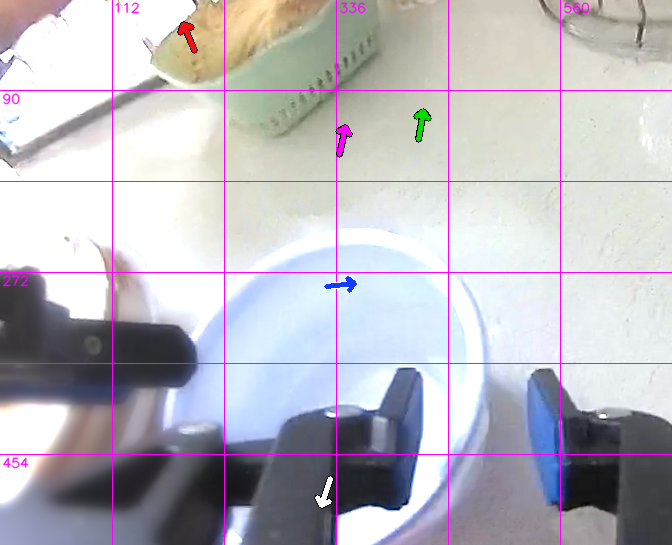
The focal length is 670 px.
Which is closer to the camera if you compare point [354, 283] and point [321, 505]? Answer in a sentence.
It's point [321, 505].

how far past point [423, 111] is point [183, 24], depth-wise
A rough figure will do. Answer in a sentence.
That's about 0.09 m.

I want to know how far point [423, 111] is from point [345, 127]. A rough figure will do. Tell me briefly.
Roughly 0.05 m in a straight line.

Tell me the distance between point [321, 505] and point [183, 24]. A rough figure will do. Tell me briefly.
About 0.43 m.

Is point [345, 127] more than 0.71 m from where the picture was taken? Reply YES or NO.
NO

